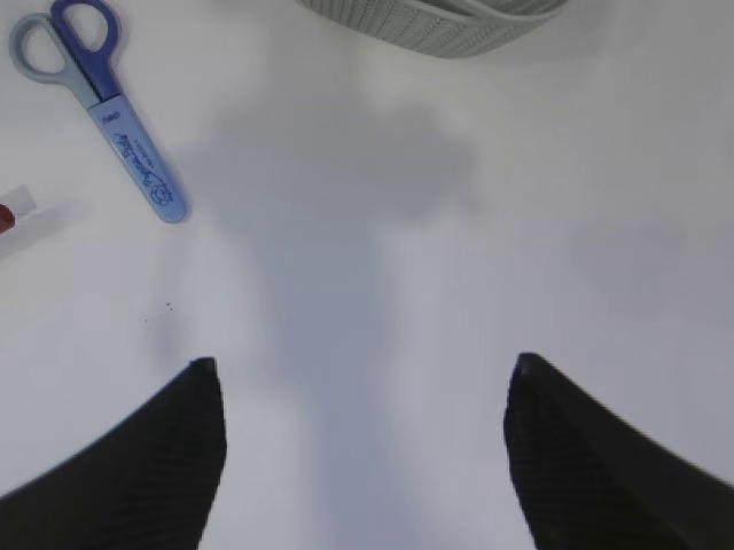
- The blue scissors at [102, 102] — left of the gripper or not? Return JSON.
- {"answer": true}
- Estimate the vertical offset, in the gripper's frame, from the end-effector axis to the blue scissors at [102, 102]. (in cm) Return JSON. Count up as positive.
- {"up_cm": 2.4}
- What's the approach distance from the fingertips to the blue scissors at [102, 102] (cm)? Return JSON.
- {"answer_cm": 19.4}
